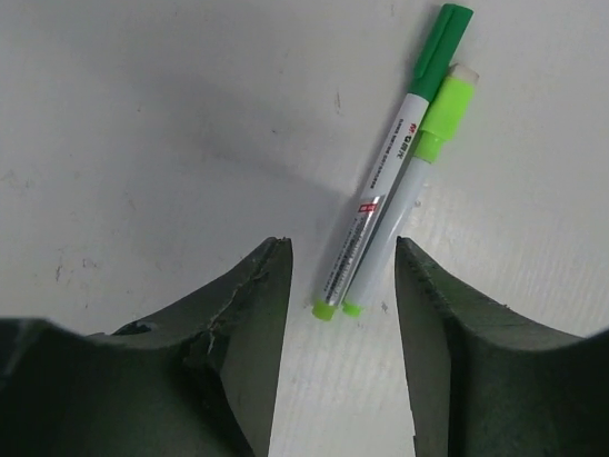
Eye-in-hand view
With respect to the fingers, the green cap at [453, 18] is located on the right.
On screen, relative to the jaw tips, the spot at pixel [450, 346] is lower.
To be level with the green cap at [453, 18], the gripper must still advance 85 mm.
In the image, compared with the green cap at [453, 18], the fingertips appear lower.
